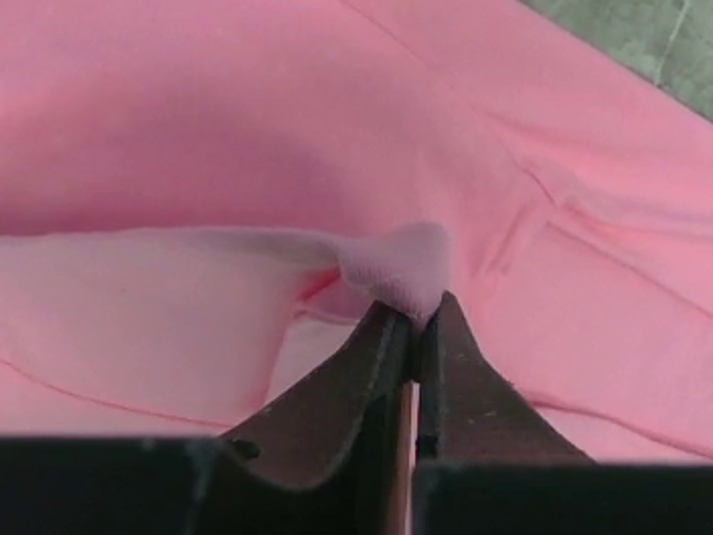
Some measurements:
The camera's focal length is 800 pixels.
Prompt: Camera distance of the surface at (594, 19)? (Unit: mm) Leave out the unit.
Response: 300

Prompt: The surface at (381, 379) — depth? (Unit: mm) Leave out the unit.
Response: 99

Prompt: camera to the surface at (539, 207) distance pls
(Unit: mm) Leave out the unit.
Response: 307

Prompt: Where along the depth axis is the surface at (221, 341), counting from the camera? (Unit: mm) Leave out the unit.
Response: 292

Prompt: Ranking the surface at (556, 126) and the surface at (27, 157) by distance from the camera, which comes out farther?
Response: surface at (556, 126)

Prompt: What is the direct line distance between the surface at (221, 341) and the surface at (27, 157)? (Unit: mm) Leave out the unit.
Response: 89

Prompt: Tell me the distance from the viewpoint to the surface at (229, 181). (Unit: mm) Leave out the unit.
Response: 274

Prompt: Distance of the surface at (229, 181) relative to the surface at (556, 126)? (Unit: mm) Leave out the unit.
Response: 125

